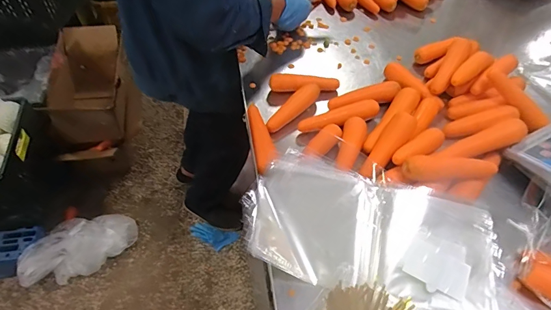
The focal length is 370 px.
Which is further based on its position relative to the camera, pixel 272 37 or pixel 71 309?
pixel 71 309

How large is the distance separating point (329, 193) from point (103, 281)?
1.123 meters

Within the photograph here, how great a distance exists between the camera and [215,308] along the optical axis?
1354 mm

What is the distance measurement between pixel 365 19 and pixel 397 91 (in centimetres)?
34.4

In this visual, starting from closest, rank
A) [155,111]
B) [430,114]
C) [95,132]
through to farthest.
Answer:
[430,114] < [95,132] < [155,111]

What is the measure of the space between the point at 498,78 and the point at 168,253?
1241 mm

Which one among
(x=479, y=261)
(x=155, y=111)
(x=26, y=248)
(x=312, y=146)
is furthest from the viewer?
(x=155, y=111)

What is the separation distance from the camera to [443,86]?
82.3cm

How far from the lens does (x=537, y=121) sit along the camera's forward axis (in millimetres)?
780

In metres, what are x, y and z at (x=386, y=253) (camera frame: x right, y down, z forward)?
(0.178, 0.157, 0.602)

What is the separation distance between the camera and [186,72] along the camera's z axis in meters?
0.888

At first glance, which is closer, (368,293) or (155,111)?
(368,293)

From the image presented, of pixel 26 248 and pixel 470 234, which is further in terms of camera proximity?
pixel 26 248

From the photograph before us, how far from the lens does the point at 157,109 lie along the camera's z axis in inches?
75.46

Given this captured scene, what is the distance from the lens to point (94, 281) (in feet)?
4.527

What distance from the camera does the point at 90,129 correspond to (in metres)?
1.438

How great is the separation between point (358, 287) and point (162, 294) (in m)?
1.082

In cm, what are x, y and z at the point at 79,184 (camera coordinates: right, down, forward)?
(-80.9, 12.2, 149.4)

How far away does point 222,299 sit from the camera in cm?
137.3

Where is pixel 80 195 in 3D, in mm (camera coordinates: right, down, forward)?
(-813, 169, 1512)

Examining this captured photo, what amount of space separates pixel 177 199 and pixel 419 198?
118.3 centimetres

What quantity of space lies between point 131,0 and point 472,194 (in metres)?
0.788

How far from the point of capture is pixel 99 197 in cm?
159.0
